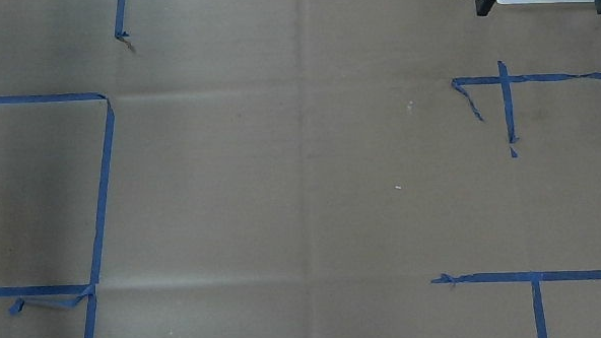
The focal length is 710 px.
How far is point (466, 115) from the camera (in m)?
0.86
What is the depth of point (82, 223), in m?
0.83
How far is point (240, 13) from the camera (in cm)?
93.7
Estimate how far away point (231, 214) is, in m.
0.83
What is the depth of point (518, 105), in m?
0.86
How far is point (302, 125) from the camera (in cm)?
86.5
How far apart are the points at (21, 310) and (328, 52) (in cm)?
47.1
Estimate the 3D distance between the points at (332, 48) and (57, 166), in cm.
37.0
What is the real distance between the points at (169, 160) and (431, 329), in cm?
35.7
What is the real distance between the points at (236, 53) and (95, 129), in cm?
19.8
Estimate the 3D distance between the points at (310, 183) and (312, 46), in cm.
18.3
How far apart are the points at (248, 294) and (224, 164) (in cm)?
15.6
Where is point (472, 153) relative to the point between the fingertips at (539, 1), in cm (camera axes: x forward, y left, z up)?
28.9, -2.3, -14.0
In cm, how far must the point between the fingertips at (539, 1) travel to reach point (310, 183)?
37.3
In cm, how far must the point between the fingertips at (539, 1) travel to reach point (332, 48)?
38.3
